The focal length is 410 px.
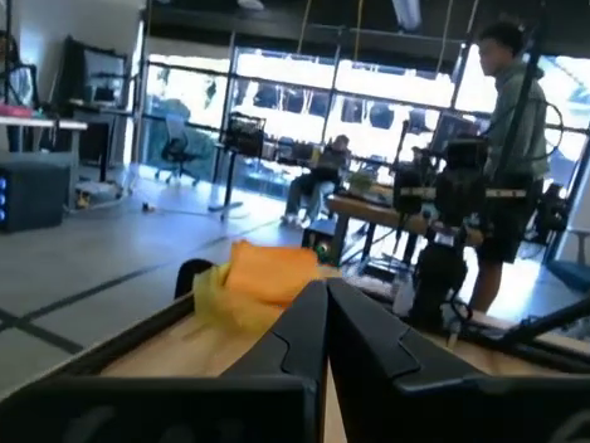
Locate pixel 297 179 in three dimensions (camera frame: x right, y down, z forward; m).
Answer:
(0.025, -0.469, 4.555)

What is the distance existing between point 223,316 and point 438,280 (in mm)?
405

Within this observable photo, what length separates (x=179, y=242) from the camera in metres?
3.60

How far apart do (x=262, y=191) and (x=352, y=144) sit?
4.107ft

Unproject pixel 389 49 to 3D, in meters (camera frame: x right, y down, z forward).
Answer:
(1.073, -1.957, 4.672)

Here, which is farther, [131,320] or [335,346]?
[131,320]

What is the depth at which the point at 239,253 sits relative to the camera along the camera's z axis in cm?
73.8

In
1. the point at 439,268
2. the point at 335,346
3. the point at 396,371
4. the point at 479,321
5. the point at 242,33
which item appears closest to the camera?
the point at 396,371

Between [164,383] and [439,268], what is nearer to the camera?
[164,383]

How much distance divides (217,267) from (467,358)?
1.477 feet

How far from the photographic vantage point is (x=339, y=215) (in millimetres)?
2210

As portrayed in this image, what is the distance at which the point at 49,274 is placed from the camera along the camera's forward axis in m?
2.55

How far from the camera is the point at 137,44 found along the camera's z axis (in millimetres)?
4922

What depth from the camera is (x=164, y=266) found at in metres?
3.02

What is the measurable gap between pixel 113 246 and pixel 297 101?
9.144 feet

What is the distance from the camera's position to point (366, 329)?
0.246 feet

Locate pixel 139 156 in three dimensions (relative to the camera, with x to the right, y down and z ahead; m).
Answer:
(-2.077, -0.862, 5.371)

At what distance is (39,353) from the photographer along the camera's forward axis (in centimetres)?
178.6

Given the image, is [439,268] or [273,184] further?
[273,184]

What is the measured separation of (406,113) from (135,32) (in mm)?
3378

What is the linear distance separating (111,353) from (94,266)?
8.494 ft

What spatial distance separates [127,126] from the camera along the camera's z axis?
5179 millimetres

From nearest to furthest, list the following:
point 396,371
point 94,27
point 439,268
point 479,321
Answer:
point 396,371, point 439,268, point 479,321, point 94,27
